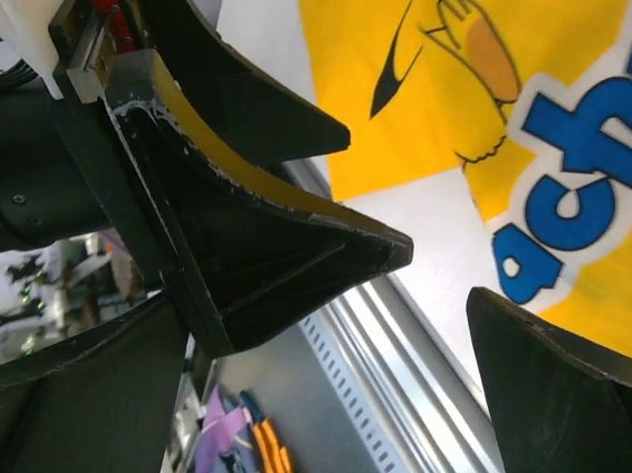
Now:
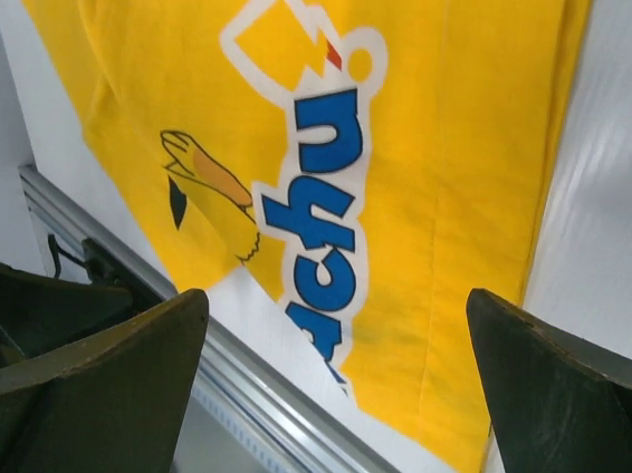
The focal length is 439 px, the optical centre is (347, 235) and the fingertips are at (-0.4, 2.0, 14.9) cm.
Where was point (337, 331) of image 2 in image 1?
[554, 274]
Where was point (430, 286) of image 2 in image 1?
out of view
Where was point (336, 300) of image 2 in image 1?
[571, 238]
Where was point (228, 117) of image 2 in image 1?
out of view
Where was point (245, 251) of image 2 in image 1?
[474, 152]
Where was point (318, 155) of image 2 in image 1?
out of view
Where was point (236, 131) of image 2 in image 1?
[548, 9]
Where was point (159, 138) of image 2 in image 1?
out of view
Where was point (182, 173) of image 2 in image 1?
[445, 43]
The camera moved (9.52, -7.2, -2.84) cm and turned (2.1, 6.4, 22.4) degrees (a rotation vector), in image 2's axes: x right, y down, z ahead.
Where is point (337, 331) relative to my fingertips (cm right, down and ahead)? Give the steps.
Match in image 1: (554, 274)
Lens distortion: small
With the camera's turn undone = (554, 274) rotated by (-2.1, -6.4, -22.4) degrees = (500, 219)
Parallax in x = 500 − 337 = 163 px
Pixels from centre = 500 − 347 = 153 px
Depth = (focal length × move right − pixels from centre × move ahead) ÷ parallax = (439 × 9.52 − 153 × (-2.84)) ÷ 163 = (4179.28 − (-434.52)) ÷ 163 = 4613.8 ÷ 163 = 28.3 cm
Right of the camera = (x − centre x) × depth ÷ focal length = (337 − 347) × 28.3 ÷ 439 = -0.6 cm
Down from the camera = (y − centre y) × depth ÷ focal length = (331 − 235) × 28.3 ÷ 439 = 6.2 cm
Offset = (right, down, depth) − fingertips = (-0.6, 6.2, 28.3) − (-0.4, 2.0, 14.9) = (-0.2, 4.2, 13.4) cm
Between the fingers? no
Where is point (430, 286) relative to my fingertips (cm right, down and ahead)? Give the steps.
Match in image 1: out of view, so can't triangulate
Estimated depth ≈ 23.5 cm
Right of the camera = (x − centre x) × depth ÷ focal length = (430 − 347) × 23.5 ÷ 439 = 4.4 cm
Down from the camera = (y − centre y) × depth ÷ focal length = (286 − 235) × 23.5 ÷ 439 = 2.7 cm
Offset = (right, down, depth) − fingertips = (4.4, 2.7, 23.5) − (-0.4, 2.0, 14.9) = (4.8, 0.7, 8.6) cm
Between the fingers? no
